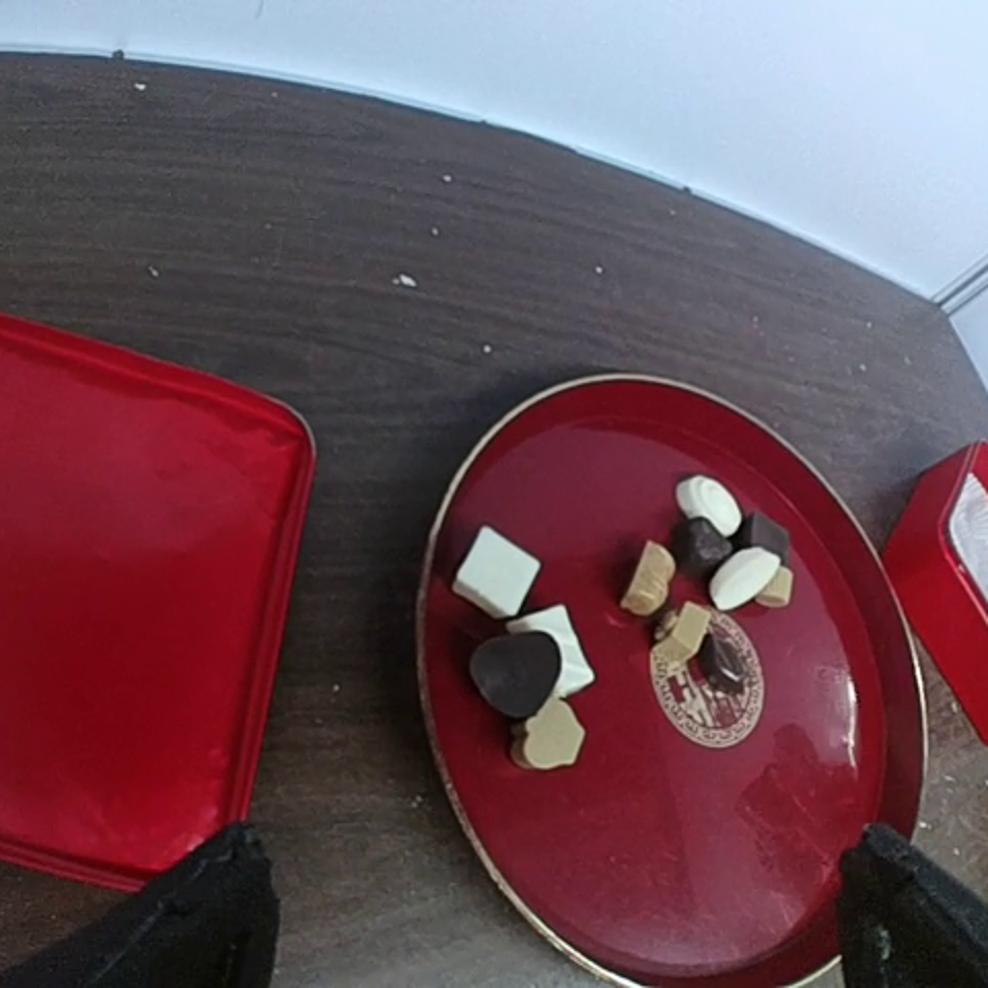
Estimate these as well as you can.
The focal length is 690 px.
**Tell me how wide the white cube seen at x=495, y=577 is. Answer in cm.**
Around 2.8 cm

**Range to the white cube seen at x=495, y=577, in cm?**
Around 26.3 cm

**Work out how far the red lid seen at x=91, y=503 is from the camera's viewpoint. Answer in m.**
Around 0.212 m

